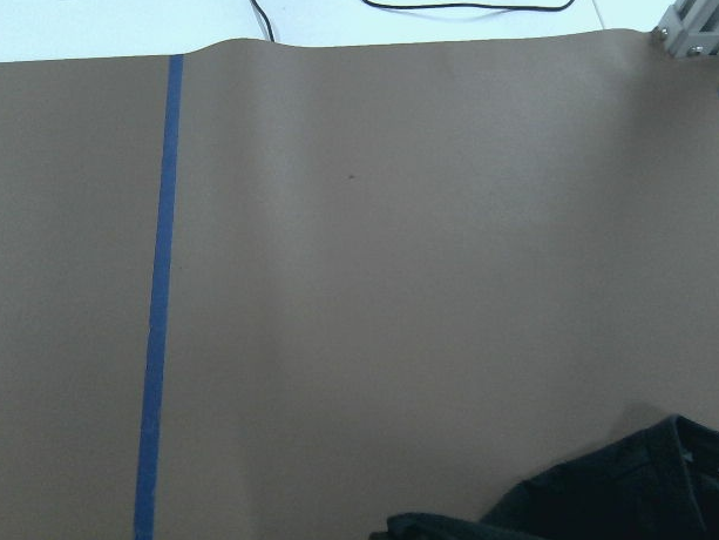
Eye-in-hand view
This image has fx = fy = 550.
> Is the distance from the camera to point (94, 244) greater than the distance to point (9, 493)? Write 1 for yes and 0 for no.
1
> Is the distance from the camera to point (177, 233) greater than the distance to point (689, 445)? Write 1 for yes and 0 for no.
1
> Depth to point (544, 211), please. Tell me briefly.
About 35.4 cm.
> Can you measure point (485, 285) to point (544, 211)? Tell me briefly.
I'd say 6.8 cm.
